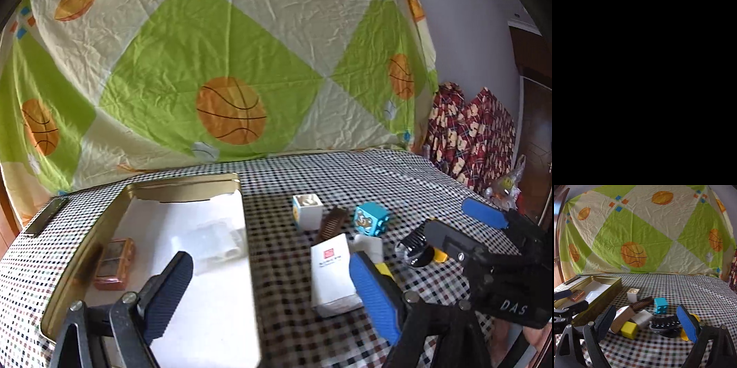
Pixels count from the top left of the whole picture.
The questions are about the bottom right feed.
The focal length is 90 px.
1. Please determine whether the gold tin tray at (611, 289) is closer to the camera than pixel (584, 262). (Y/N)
Y
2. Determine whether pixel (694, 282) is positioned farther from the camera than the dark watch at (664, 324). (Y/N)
Y
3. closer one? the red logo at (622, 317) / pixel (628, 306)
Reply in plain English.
The red logo at (622, 317) is nearer the lens.
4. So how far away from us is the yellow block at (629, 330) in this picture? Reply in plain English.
It's 14.6 cm away.
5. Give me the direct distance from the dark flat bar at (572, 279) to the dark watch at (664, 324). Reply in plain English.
I'd say 70.7 cm.
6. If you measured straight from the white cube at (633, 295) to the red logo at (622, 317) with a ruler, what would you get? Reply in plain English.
It comes to 9.5 cm.
